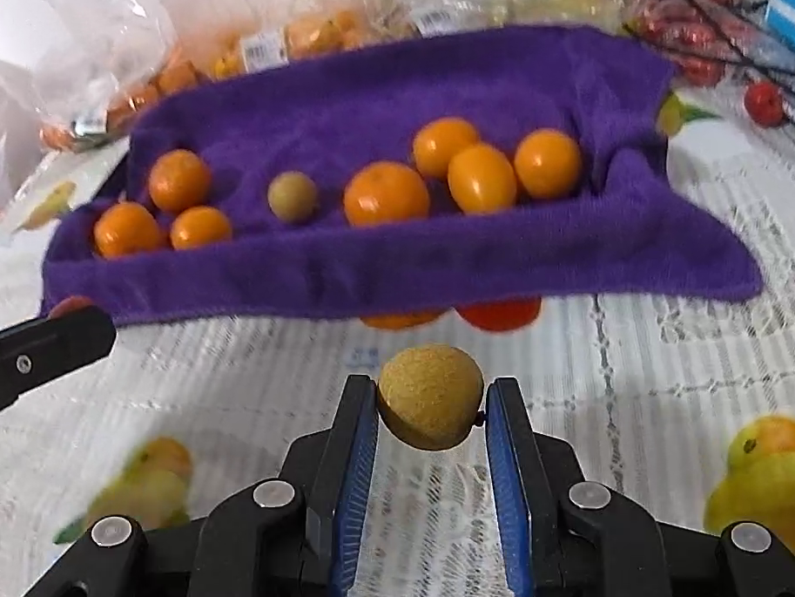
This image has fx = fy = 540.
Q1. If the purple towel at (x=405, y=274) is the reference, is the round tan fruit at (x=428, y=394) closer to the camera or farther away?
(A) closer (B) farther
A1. (A)

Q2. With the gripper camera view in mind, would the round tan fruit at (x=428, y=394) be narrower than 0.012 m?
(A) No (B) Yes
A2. (A)

